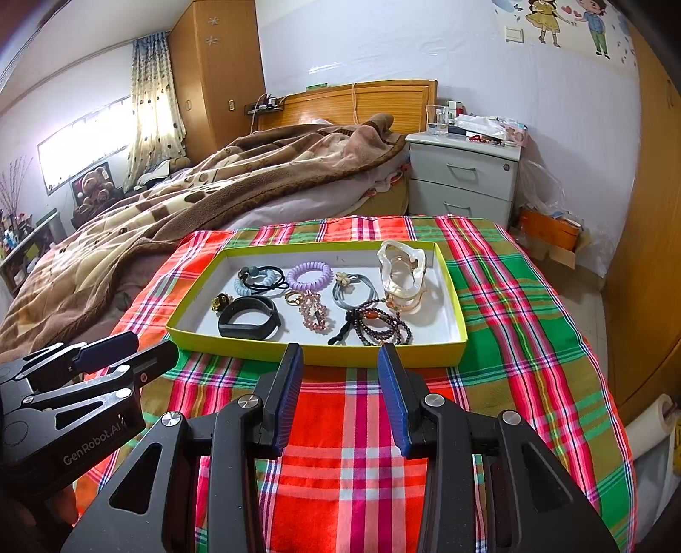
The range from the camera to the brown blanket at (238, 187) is 60.1 centimetres.
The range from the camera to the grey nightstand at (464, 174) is 73.9 centimetres.
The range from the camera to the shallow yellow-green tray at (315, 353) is 19.9 centimetres.
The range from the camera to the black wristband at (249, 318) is 26.4 centimetres.
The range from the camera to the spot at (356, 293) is 27.9 centimetres.
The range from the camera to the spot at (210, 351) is 22.6 centimetres.
